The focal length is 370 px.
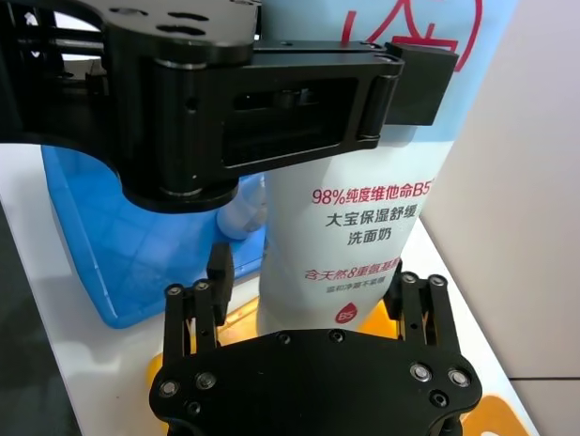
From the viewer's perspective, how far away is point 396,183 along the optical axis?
0.11 m

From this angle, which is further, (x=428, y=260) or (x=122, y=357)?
(x=428, y=260)

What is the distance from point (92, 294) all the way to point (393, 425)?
0.27 m

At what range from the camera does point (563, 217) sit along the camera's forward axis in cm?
45.2

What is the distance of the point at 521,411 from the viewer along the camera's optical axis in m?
0.50

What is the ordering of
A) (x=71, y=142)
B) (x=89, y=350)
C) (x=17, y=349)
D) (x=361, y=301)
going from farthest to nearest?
(x=17, y=349)
(x=89, y=350)
(x=361, y=301)
(x=71, y=142)

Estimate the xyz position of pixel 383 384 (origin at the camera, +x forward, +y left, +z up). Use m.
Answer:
(0.108, -0.027, -0.049)

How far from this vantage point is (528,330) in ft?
1.72

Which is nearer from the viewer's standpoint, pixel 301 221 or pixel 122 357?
pixel 301 221

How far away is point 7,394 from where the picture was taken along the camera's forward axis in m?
0.88

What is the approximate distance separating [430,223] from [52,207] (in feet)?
1.79

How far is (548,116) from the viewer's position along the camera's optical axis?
1.445 feet

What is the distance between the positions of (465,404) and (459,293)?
1.683 ft

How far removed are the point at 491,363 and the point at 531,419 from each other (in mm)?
125

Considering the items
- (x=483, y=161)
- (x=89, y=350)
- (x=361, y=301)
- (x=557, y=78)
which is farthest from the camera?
(x=483, y=161)

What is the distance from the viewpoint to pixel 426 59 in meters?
0.09

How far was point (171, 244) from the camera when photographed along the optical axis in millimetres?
401

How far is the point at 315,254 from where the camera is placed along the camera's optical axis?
12.1 cm

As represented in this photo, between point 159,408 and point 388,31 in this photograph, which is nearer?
point 388,31

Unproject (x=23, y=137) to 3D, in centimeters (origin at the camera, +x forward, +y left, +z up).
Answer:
(6.5, 4.7, 1.4)

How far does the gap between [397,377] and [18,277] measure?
113.3cm

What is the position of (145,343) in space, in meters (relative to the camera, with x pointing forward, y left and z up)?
(0.351, 0.138, -0.120)

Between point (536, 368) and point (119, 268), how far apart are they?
576 millimetres
